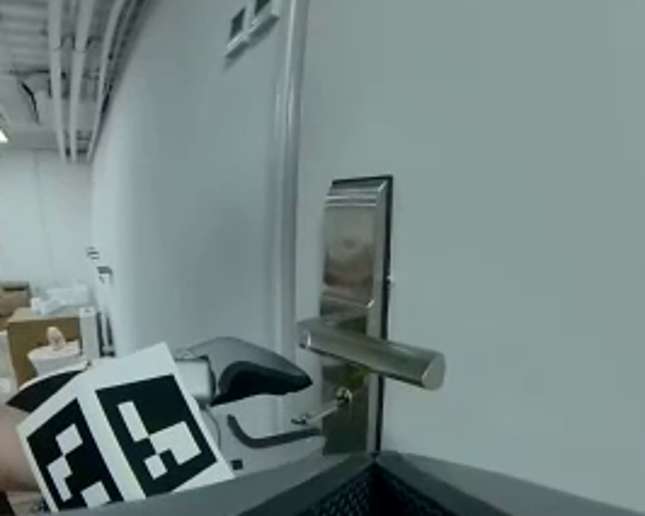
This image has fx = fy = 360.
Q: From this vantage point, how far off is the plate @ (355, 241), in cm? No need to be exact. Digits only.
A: 30
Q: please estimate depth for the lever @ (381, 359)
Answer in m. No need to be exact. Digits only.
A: 0.22
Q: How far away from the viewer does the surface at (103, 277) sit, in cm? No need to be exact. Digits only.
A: 306
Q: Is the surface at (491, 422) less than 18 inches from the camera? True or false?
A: True
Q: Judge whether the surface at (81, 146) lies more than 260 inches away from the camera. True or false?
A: False
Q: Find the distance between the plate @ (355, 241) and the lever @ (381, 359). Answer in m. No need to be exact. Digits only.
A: 0.12
